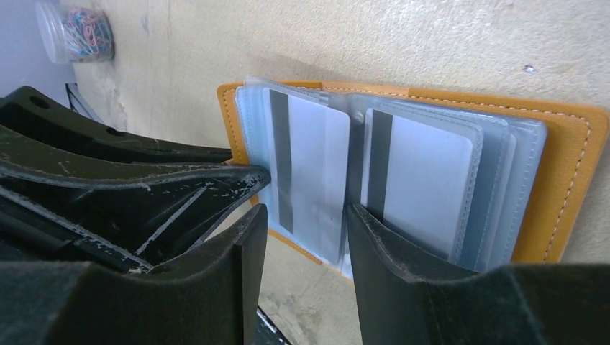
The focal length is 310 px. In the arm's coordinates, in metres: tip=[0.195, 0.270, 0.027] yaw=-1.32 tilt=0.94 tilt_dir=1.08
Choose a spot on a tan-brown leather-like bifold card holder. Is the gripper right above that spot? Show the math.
Tan-brown leather-like bifold card holder: at (577, 122)
Going straight down, the gripper lands at: (318, 205)
Error right in the image ≈ 0.090 m
Error up in the image ≈ 0.049 m
Image right, in the arm's axes = (cos(yaw), sin(yaw)) = (cos(-1.32), sin(-1.32)) = (0.248, -0.969)
Image up, in the arm's axes = (-sin(yaw), cos(yaw)) = (0.969, 0.248)
Move = error right × image right + error up × image up = 0.090 × (0.248, -0.969) + 0.049 × (0.969, 0.248) = (0.070, -0.075) m
Goal = tip + move = (0.195, 0.270) + (0.070, -0.075) = (0.265, 0.195) m
Distance to move = √(0.070² + (-0.075)²) = 0.103 m
Lined up (within 0.02 m)? 0.103 ≥ 0.02, so no
